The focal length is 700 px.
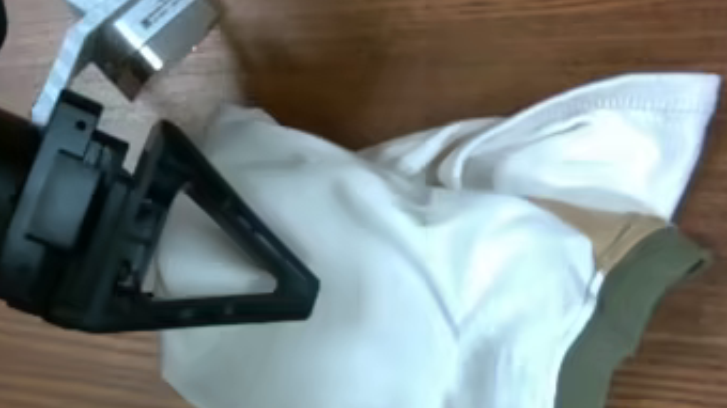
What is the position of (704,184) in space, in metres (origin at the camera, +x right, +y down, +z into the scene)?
(0.118, -0.006, 0.258)

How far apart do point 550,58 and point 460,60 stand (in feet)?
0.11

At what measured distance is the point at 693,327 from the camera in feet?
0.84

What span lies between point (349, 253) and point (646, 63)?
5.12 inches

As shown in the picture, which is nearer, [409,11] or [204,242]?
[204,242]

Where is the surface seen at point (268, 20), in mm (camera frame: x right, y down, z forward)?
(-43, -82, 312)

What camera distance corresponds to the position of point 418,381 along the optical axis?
0.771 feet

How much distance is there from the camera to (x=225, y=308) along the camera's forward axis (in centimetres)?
20.8

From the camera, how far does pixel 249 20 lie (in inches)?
12.41

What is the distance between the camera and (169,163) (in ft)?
0.64

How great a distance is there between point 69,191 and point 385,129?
0.14m

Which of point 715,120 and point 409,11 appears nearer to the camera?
point 715,120

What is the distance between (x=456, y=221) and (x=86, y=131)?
12.1cm

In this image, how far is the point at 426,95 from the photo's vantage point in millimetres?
289

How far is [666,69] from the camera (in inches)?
10.42

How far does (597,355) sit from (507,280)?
3.7 centimetres

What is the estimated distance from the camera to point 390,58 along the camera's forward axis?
0.966 ft

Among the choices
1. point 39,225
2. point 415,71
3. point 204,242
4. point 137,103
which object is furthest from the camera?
point 137,103

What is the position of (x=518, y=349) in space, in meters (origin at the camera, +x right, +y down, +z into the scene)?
(0.050, 0.048, 0.232)

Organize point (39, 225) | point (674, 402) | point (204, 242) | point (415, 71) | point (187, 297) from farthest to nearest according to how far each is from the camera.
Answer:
point (415, 71), point (674, 402), point (204, 242), point (187, 297), point (39, 225)

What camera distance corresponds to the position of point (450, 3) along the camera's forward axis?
28.9 centimetres

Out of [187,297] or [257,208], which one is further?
[257,208]

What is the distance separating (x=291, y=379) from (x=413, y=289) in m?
0.05
